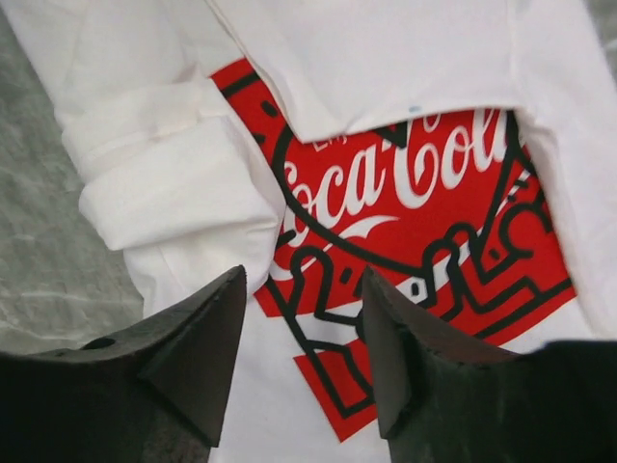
Question: How far to the left or right of where the gripper is pointing is the white t-shirt seen at x=431, y=198? Roughly is fine.
Answer: Right: 8 cm

Question: Estimate depth: the white t-shirt seen at x=431, y=198. Roughly is fine.
Answer: 26 cm

